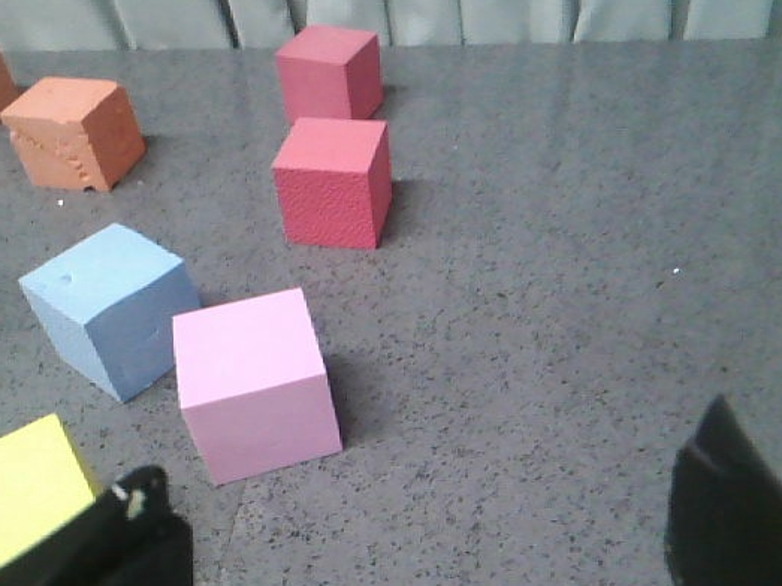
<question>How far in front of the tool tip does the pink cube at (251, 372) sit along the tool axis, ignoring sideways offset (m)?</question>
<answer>0.193 metres</answer>
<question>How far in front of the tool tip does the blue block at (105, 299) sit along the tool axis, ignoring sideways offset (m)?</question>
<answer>0.242 metres</answer>
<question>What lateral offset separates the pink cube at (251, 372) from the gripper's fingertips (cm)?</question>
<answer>7.3 centimetres left</answer>
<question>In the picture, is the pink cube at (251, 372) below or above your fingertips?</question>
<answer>above</answer>
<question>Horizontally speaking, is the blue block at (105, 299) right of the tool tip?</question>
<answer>no</answer>
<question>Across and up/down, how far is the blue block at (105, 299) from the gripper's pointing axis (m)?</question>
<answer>0.153 metres left and 0.051 metres down</answer>
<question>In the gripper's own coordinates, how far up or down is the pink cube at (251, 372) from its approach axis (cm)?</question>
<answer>6.7 centimetres down</answer>
